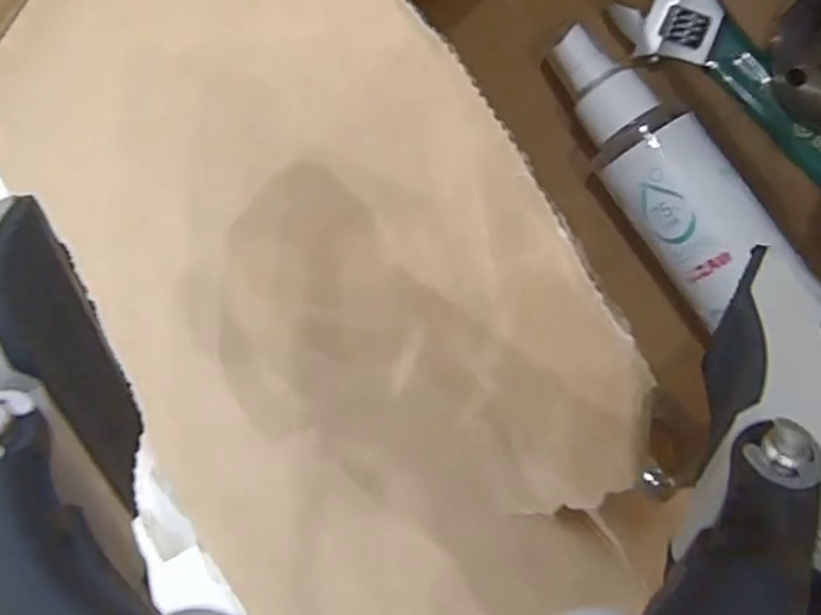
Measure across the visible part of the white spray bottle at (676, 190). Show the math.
Real span ≈ 3.8 cm
Edges: (632, 224), (723, 156)
Span in pixels = √((723 - 632)² + (224 - 156)²) = 114 px
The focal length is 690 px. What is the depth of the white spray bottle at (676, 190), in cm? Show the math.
Depth = focal length × real span / span in pixels = 690 × 3.8 / 114 = 23.0 cm
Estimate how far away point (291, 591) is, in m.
0.152
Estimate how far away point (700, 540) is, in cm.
7.5
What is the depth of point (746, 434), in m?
0.086
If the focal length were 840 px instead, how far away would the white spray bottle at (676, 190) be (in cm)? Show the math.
Depth = focal length × real span / span in pixels = 840 × 3.8 / 114 = 28.0 cm
